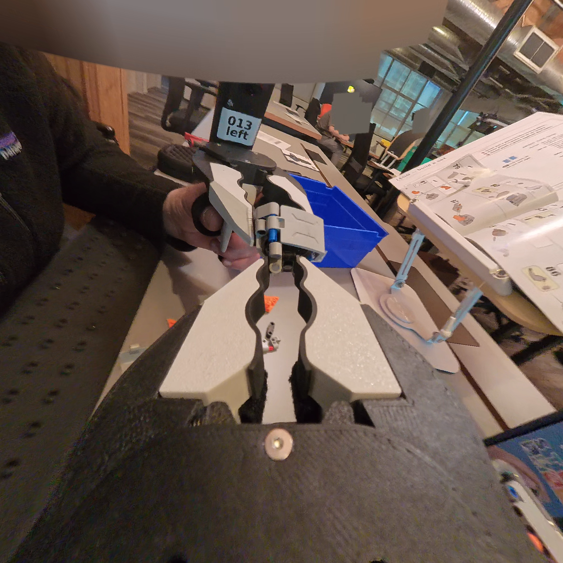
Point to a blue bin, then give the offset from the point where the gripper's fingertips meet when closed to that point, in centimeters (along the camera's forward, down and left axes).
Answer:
(338, 219), offset (42.7, -13.7, -13.9)

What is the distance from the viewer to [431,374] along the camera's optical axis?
0.068m

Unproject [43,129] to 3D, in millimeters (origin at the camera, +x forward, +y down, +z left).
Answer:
(243, -156, 245)

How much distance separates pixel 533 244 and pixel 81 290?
0.506 meters

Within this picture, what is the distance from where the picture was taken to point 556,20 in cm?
370.3

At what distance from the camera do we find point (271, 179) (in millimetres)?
217

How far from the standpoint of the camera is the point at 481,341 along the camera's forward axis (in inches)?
19.54

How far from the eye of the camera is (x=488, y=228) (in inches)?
12.39

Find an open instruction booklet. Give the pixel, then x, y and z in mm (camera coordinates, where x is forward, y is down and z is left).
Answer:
(487, 198), at (345, -122, -301)

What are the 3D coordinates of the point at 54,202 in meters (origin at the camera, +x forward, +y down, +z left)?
(0.264, -0.088, 0.254)

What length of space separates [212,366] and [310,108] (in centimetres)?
467.4

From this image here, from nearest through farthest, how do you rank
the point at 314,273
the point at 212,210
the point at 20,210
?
the point at 314,273, the point at 212,210, the point at 20,210

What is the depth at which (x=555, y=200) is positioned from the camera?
1.019 ft

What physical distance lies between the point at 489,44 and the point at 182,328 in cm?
125.4

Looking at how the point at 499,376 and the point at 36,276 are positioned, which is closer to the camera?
the point at 36,276

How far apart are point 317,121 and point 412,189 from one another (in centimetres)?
417.6

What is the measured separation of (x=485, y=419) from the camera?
1.113 ft

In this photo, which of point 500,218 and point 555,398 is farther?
point 555,398

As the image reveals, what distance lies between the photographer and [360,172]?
251.4 cm
